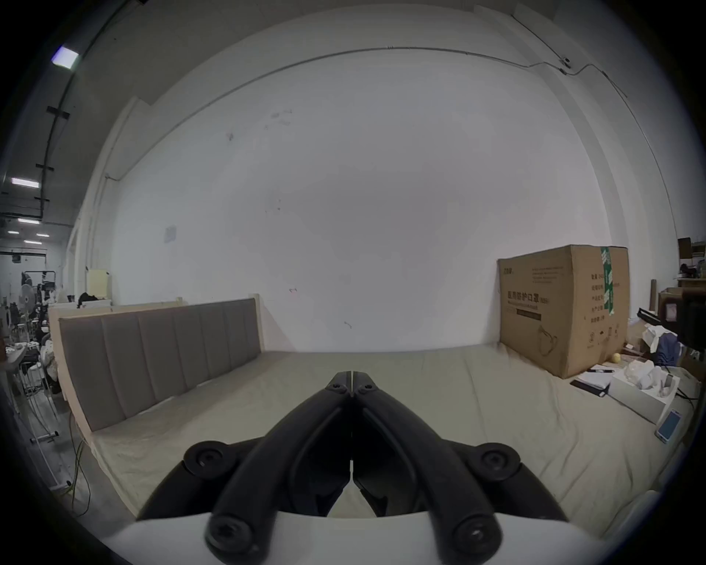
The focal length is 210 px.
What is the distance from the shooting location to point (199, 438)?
0.361 metres

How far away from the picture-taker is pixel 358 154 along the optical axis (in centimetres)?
119.2

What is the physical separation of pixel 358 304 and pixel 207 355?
2.781 ft

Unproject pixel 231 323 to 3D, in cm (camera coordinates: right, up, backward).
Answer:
(-65.5, -21.6, -98.8)

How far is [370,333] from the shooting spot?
1.182 m

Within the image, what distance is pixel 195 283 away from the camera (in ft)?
4.609

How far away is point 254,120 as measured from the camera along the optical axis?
134.9 centimetres

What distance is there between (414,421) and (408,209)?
121.8 cm

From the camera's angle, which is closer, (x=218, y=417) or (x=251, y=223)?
(x=218, y=417)

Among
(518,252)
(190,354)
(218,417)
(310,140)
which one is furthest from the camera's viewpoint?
(310,140)

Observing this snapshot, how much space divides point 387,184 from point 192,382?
4.765 ft

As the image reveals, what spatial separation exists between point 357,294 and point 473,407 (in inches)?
33.16

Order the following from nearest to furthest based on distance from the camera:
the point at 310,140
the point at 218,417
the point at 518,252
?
the point at 218,417 < the point at 518,252 < the point at 310,140

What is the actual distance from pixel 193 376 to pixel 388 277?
1.107m

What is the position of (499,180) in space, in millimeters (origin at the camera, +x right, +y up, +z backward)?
(943, 667, -1032)

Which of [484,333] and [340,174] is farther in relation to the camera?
[340,174]

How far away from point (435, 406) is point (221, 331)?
99.5 centimetres

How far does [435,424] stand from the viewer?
0.451 m

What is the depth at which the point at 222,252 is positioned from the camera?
1358 mm

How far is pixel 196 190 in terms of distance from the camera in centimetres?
143.1

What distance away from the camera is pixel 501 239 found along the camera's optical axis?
3.432 ft

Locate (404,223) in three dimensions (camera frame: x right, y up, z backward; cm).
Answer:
(29.4, 34.5, -114.8)

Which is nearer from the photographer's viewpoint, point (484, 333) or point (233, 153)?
point (484, 333)
